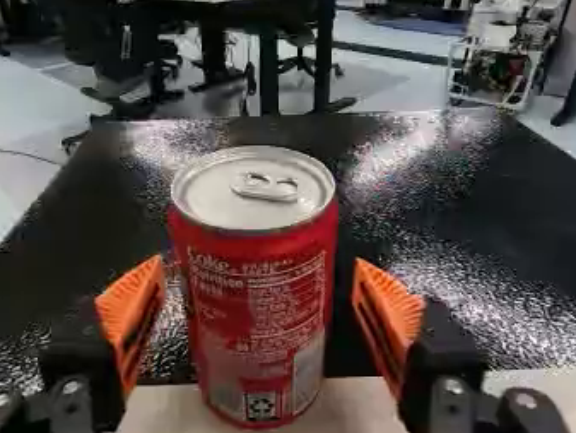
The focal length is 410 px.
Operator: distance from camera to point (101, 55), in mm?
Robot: 1772
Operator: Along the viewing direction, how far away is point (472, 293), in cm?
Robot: 24.2
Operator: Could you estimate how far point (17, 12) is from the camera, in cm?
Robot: 447.4
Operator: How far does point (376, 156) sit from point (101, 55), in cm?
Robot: 179.6
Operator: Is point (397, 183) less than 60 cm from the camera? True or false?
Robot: True.
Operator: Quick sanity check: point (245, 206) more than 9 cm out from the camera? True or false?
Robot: True.
